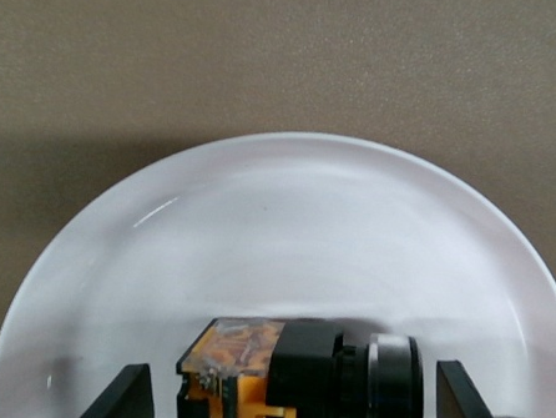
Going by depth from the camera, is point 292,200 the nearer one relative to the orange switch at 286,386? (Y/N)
N
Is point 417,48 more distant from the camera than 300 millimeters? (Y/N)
N
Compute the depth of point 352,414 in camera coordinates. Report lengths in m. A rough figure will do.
0.13 meters
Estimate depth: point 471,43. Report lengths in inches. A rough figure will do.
6 inches
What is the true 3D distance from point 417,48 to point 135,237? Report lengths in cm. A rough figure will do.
11 centimeters
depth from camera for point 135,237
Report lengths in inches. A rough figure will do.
6 inches
